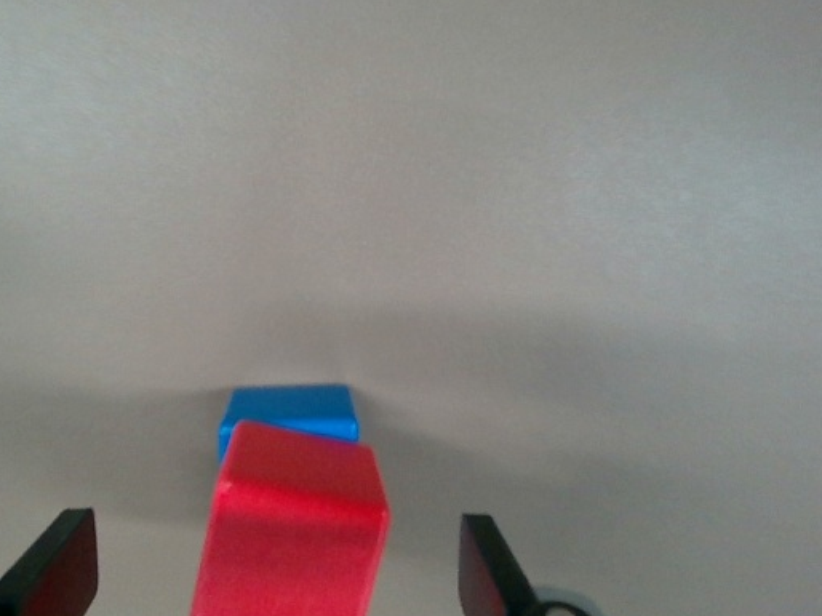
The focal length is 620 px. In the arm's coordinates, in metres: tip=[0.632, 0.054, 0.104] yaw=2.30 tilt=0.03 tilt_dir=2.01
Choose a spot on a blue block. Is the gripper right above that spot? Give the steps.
Blue block: at (291, 415)
Going straight down, the gripper lands at: (285, 517)
Offset right in the picture ≈ 0.001 m
Offset up in the picture ≈ 0.011 m
Picture right, in the arm's axes = (cos(yaw), sin(yaw)) = (cos(2.30), sin(2.30)) = (-0.666, 0.746)
Picture up, in the arm's axes = (-sin(yaw), cos(yaw)) = (-0.746, -0.666)
Move = offset right × picture right + offset up × picture up = 0.001 × (-0.666, 0.746) + 0.011 × (-0.746, -0.666) = (-0.009, -0.007) m
Target = tip + move = (0.632, 0.054) + (-0.009, -0.007) = (0.623, 0.047) m
Length of the move = √((-0.009)² + (-0.007)²) = 0.011 m
Lined up (within 0.02 m)? 0.011 < 0.02, so yes
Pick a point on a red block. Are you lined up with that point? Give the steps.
Red block: at (291, 559)
Going straight down, the gripper lands at: (285, 517)
Offset right in the picture ≈ 0.001 m
Offset up in the picture ≈ -0.012 m
Picture right, in the arm's axes = (cos(yaw), sin(yaw)) = (cos(2.30), sin(2.30)) = (-0.666, 0.746)
Picture up, in the arm's axes = (-sin(yaw), cos(yaw)) = (-0.746, -0.666)
Move = offset right × picture right + offset up × picture up = 0.001 × (-0.666, 0.746) + (-0.012) × (-0.746, -0.666) = (0.008, 0.009) m
Target = tip + move = (0.632, 0.054) + (0.008, 0.009) = (0.640, 0.063) m
Length of the move = √(0.008² + 0.009²) = 0.012 m
Lined up (within 0.02 m)? 0.012 < 0.02, so yes
